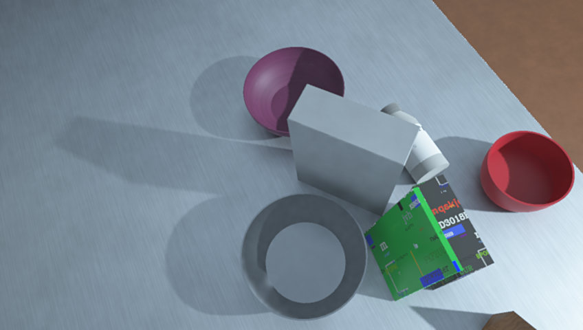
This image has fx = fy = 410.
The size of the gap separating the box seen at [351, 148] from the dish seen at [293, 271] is 20 mm.
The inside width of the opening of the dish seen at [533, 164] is 89 mm.
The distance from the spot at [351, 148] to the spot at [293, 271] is 182 mm.
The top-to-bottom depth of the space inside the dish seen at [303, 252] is 50 mm.
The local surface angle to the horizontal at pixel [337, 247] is 1°.
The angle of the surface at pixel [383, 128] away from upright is 90°.
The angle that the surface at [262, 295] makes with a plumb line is 19°.
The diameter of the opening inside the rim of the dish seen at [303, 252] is 132 mm.
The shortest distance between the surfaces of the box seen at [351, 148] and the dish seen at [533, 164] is 100 mm.
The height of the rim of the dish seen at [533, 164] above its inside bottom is 34 mm.
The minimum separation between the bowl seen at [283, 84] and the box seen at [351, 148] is 11 mm.
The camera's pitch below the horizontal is 66°.
